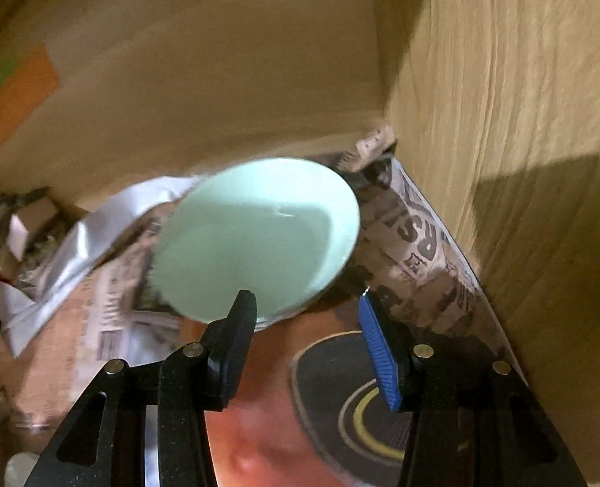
How far is pixel (469, 329) from where the picture was taken, in centimeters?
14.7cm.
Quick check: how far is pixel (222, 362) from pixel (469, 329), in centimeters?
15.4cm.
Tell me the distance between the camera and pixel (387, 149). In centimeters, please.
23.5cm.
From the camera, how far is pixel (503, 317), in centimeters?
11.1cm.
In the actual world, pixel (190, 303) is how far from pixel (358, 15), in centimeters?
25.4cm.
Please report the distance between the lens and pixel (190, 303). In centimeters, please.
15.7cm.
